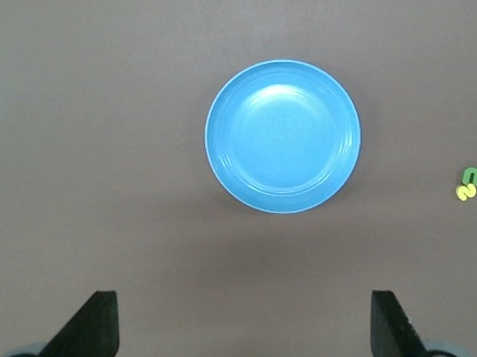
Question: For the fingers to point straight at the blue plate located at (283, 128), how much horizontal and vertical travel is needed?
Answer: Right by 2.3 centimetres, then up by 4.0 centimetres

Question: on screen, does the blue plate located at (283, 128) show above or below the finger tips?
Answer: Above

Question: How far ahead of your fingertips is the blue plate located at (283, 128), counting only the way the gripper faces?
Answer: 40.7 centimetres

